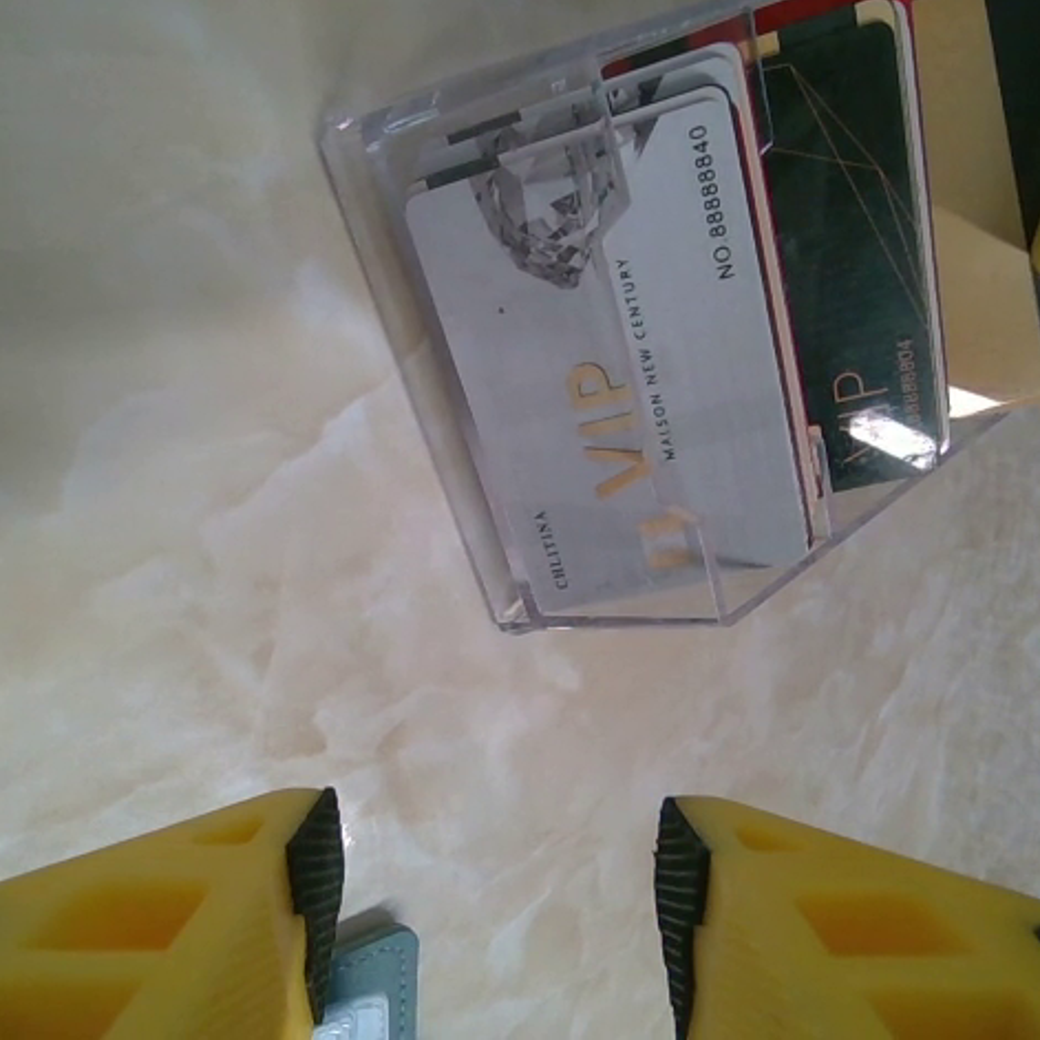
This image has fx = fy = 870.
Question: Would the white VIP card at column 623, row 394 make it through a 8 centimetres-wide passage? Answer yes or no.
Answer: Yes

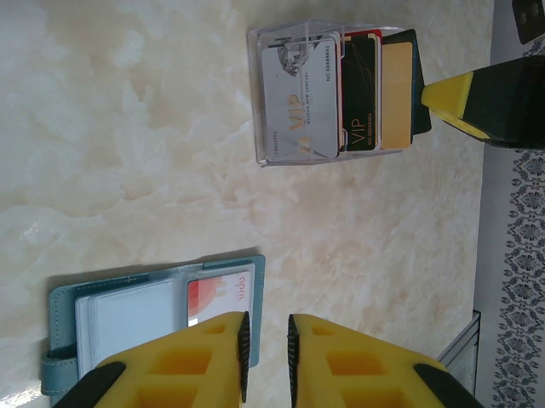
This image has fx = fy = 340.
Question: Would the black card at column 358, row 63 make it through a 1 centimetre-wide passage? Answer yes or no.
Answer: No

